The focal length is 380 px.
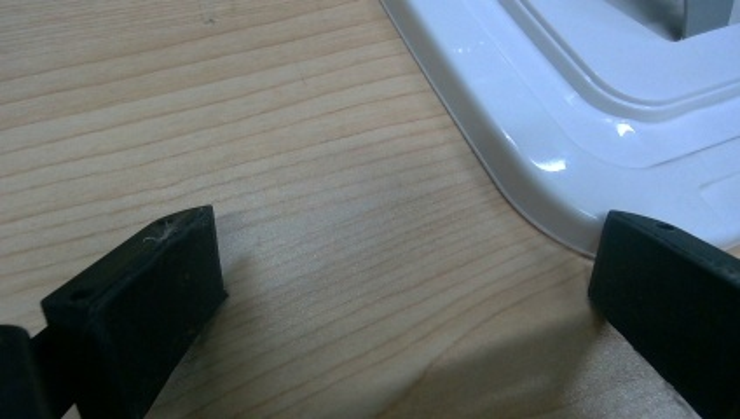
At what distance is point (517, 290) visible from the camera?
96 millimetres

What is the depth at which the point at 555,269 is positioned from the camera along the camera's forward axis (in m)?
0.099

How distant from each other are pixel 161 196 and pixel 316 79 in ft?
0.197

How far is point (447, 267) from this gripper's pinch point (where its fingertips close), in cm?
2.0

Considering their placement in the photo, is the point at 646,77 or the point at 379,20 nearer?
the point at 646,77

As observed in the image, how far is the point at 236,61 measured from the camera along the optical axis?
0.129 m

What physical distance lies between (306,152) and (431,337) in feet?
0.206

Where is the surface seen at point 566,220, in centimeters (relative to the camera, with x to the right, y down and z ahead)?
(5.1, 0.3, 9.9)

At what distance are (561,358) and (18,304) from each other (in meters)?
0.135

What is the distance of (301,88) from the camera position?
4.87 inches

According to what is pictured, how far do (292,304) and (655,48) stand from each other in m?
0.136

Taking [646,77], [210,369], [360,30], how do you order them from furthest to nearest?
1. [360,30]
2. [646,77]
3. [210,369]

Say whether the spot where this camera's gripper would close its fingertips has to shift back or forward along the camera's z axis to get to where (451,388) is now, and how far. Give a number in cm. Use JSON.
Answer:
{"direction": "back", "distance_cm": 2.7}

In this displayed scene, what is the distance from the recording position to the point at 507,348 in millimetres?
91

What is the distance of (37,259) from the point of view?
100 millimetres

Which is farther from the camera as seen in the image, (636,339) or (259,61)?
(259,61)

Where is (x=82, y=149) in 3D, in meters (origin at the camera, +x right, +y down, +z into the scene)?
(-0.087, -0.018, 0.114)

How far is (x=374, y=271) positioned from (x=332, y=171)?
0.105 ft

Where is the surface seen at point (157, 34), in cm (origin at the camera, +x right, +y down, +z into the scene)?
(-7.6, -6.3, 13.4)

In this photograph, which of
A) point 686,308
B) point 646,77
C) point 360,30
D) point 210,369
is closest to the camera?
point 686,308

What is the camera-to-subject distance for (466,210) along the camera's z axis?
4.16 inches

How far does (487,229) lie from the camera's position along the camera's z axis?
10.3cm

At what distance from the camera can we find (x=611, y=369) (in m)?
0.089

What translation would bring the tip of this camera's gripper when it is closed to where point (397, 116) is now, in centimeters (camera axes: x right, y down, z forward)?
(-0.1, -3.7, 0.6)

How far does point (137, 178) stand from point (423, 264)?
0.281ft

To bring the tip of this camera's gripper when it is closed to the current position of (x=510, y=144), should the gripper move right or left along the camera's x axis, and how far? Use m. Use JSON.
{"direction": "right", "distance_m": 0.030}

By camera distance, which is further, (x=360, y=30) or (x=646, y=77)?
(x=360, y=30)
